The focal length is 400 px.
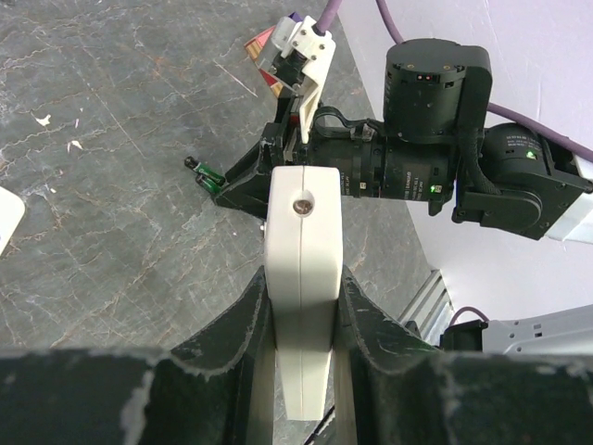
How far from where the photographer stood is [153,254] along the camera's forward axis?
0.328 metres

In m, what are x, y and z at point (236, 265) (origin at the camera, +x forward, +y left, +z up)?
(0.394, 0.058, -0.042)

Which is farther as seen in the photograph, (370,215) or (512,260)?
(512,260)

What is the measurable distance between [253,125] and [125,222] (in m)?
0.209

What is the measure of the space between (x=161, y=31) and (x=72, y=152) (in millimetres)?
170

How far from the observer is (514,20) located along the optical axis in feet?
2.113

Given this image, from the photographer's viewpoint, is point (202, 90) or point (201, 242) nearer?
point (201, 242)

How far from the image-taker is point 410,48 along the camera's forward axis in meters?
0.260

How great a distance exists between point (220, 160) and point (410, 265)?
0.438 meters

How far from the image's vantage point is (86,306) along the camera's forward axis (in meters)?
0.279

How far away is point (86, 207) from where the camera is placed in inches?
11.66

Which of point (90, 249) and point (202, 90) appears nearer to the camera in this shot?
point (90, 249)

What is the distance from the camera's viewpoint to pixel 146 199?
0.336 m

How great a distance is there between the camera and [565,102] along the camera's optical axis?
0.634 meters

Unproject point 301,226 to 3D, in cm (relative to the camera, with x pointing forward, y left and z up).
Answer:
(10.4, -0.1, -0.1)

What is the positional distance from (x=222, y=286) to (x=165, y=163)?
0.123m

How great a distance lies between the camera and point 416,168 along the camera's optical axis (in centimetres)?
29.8

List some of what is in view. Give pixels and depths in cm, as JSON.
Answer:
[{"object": "remote control", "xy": [304, 223], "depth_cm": 10.4}]
